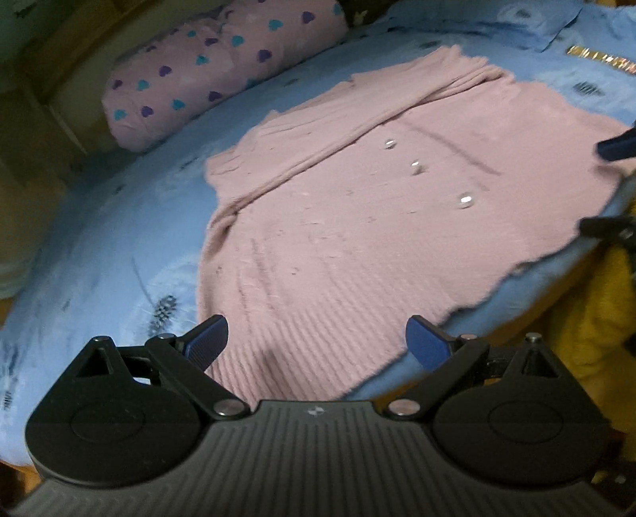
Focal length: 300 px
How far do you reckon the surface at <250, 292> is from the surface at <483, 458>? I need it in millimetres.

203 mm

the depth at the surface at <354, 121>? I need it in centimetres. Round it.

34 cm

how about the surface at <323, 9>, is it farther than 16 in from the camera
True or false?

true

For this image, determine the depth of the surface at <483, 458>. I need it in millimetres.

40 mm

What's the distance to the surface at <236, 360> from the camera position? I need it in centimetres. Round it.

18 cm

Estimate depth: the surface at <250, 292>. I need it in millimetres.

224 mm

